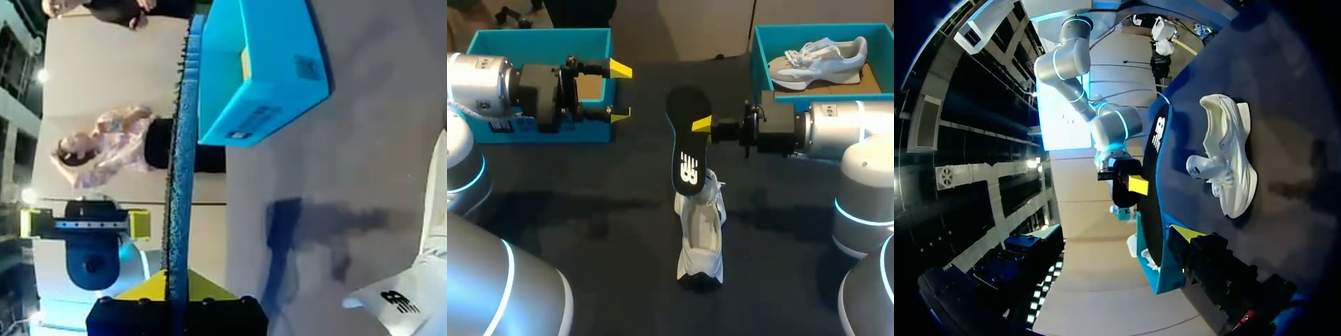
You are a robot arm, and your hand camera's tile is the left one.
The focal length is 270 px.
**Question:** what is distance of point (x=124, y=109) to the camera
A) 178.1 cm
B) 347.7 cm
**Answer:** A

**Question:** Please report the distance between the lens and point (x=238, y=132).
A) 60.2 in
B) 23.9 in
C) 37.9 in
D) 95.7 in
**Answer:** B

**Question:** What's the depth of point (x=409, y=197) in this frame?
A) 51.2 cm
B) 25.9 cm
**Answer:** B

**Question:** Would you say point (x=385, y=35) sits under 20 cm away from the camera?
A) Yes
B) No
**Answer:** B

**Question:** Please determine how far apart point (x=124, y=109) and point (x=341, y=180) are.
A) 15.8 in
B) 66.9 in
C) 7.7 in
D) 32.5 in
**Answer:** B

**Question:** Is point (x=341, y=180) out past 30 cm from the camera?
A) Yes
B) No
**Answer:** A

